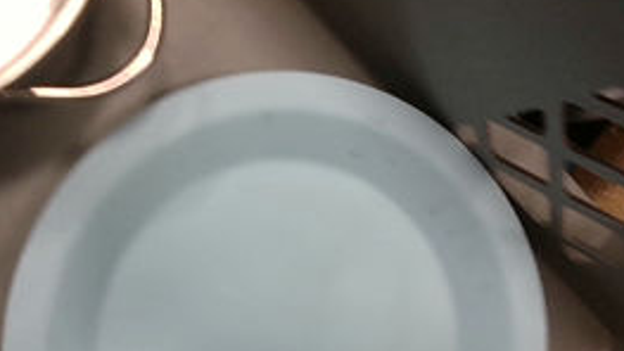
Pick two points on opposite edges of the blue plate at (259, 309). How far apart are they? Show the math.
True size ≈ 16.1 cm
Opposite edges: (10, 303), (542, 303)
Size in the image = 542 - 10 = 532 px
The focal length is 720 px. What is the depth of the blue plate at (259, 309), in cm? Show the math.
Distance = focal length × true size / size in the image = 720 × 16.1 / 532 = 21.8 cm
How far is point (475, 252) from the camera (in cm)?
23.2
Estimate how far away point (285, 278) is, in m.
0.226
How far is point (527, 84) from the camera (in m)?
0.178
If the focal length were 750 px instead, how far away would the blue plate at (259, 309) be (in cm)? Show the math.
Distance = focal length × true size / size in the image = 750 × 16.1 / 532 = 22.7 cm
